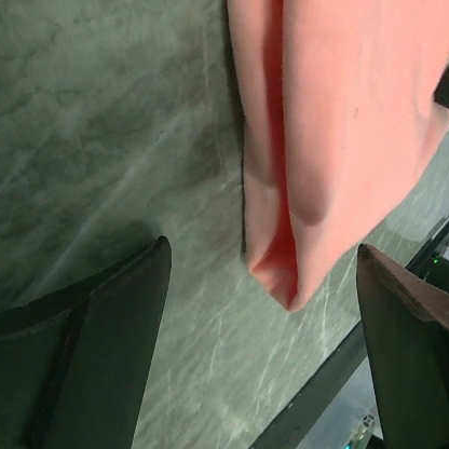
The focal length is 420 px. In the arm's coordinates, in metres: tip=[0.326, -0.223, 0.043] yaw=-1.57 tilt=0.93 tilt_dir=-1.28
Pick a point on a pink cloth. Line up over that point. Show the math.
Pink cloth: pixel (349, 28)
Going straight down, the gripper lands at: (201, 216)
Error right in the image ≈ 0.039 m
Error up in the image ≈ 0.068 m
Image right, in the arm's axes = (cos(yaw), sin(yaw)) = (cos(-1.57), sin(-1.57)) = (0.001, -1.000)
Image up, in the arm's axes = (-sin(yaw), cos(yaw)) = (1.000, 0.001)
Move = error right × image right + error up × image up = 0.039 × (0.001, -1.000) + 0.068 × (1.000, 0.001) = (0.068, -0.039) m
New position = tip + move = (0.326, -0.223) + (0.068, -0.039) = (0.394, -0.262) m
Distance to move = √(0.068² + (-0.039)²) = 0.078 m
Lined up before moving (within 0.02 m)? 0.078 ≥ 0.02, so no
